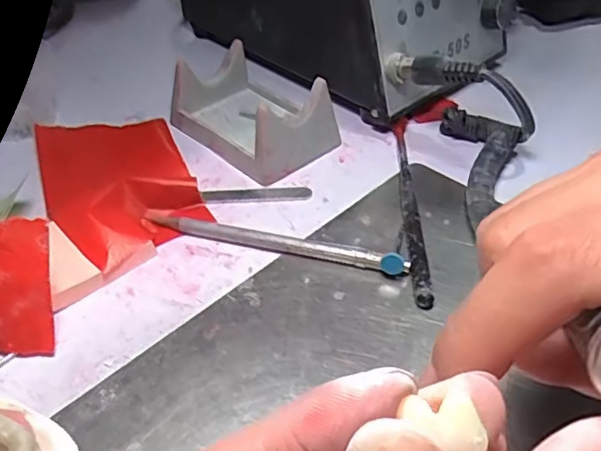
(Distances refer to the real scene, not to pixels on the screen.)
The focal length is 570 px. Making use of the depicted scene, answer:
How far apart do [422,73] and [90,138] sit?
21.3 cm

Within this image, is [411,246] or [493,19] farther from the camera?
[493,19]

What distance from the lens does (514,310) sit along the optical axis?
0.370 ft

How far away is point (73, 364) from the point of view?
0.246 m

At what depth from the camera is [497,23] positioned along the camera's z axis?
40.0 cm

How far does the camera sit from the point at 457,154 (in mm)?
357

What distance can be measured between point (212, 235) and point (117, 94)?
0.590ft

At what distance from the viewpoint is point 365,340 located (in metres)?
0.250

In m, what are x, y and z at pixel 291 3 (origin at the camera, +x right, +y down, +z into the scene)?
(-0.006, -0.153, 0.395)

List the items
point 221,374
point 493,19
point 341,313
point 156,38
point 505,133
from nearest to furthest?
point 221,374 < point 341,313 < point 505,133 < point 493,19 < point 156,38

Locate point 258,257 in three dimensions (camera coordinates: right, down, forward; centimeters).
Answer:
(-2.1, 1.6, 29.1)

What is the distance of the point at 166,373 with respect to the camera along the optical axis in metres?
0.240

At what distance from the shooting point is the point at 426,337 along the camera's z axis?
25.0 cm

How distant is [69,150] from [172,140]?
63 millimetres

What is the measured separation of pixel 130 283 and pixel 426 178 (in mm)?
176

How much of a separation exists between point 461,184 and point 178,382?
0.640ft

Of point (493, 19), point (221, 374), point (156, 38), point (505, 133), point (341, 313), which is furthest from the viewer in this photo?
point (156, 38)

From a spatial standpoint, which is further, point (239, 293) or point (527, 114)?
point (527, 114)

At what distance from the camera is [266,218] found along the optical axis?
31.5 centimetres

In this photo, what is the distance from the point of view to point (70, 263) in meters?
0.281

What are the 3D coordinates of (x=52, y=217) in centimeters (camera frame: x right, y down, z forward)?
(-13.3, -0.4, 30.9)

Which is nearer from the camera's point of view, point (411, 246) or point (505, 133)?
point (411, 246)

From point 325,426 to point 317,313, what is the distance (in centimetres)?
16.6
